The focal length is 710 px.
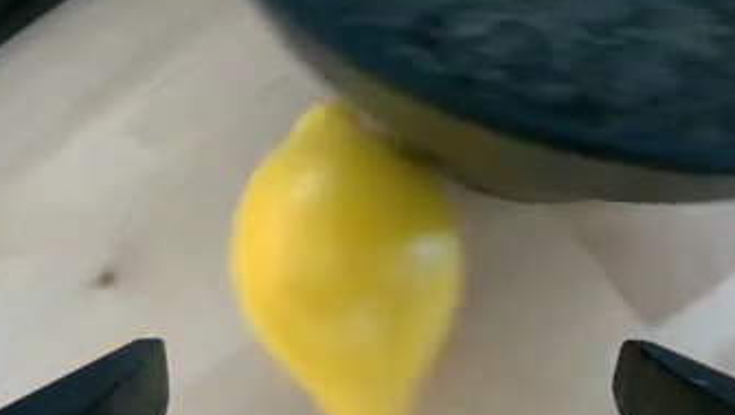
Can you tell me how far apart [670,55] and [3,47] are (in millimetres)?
176

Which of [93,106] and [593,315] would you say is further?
[93,106]

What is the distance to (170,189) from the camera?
0.579ft

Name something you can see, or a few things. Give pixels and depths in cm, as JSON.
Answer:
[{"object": "small yellow lemon", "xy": [347, 268], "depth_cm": 13.1}]

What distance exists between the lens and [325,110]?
152 mm

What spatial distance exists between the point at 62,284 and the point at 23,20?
0.073 m

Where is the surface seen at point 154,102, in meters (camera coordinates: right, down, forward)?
(-0.055, -0.027, 0.183)

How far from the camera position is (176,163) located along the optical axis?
0.584 ft

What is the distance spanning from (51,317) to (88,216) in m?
0.027

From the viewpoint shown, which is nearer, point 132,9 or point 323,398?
point 323,398

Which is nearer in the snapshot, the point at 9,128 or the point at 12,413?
the point at 12,413

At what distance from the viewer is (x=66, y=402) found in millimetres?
80

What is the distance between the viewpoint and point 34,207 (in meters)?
0.179

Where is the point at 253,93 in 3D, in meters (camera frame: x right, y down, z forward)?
(-0.029, -0.029, 0.181)

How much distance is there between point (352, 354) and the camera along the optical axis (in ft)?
0.436

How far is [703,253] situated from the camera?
16.1 centimetres

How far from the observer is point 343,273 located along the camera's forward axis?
5.17 inches

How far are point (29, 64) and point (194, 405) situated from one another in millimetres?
102
